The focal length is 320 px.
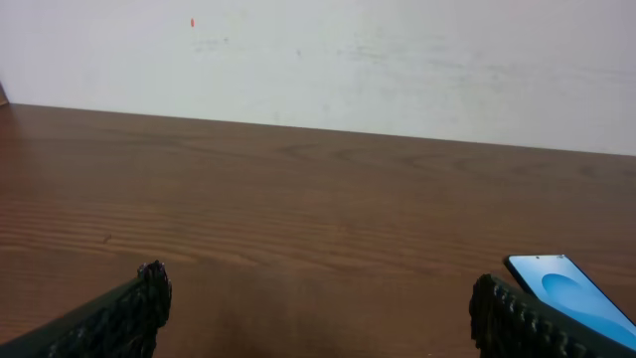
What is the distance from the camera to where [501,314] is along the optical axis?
8.1 centimetres

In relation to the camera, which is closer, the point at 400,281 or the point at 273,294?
the point at 273,294

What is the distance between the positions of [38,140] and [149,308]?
1.832 ft

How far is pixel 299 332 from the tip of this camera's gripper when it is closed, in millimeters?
189

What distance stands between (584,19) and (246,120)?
1.941 feet

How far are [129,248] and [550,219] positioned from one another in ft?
1.672

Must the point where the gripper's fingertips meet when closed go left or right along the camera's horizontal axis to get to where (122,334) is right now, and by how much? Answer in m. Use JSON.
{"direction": "left", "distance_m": 0.048}

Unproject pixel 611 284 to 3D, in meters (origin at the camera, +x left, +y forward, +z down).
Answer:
(-0.305, 0.335, 0.110)

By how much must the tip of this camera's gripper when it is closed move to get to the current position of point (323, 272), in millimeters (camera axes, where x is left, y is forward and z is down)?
(-4, 221, 57)

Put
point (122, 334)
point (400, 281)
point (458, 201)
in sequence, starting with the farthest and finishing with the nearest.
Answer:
point (458, 201) → point (400, 281) → point (122, 334)

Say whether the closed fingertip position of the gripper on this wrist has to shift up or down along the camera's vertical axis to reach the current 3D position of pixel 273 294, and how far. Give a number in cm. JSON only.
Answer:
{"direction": "down", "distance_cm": 6.9}

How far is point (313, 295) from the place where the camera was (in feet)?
0.958

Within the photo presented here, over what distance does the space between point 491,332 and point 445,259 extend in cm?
28.0

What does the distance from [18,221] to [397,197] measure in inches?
17.16

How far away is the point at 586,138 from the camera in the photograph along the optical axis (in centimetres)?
62.7

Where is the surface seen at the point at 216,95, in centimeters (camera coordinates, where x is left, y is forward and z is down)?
(18.8, 58.1, -15.1)

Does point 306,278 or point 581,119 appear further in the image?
point 581,119

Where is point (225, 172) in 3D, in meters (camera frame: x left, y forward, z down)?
(0.134, 0.456, -0.010)

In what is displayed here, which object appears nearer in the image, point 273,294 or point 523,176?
point 273,294

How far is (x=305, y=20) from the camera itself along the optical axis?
1.696 ft

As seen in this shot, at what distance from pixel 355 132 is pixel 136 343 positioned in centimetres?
55.9

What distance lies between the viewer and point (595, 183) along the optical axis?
52.8cm

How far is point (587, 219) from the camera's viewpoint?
43.7cm

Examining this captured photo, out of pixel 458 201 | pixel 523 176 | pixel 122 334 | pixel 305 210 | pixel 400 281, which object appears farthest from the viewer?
pixel 523 176

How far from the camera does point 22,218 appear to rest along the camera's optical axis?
34.1 centimetres

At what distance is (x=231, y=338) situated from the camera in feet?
0.820

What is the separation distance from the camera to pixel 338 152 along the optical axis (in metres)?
0.539
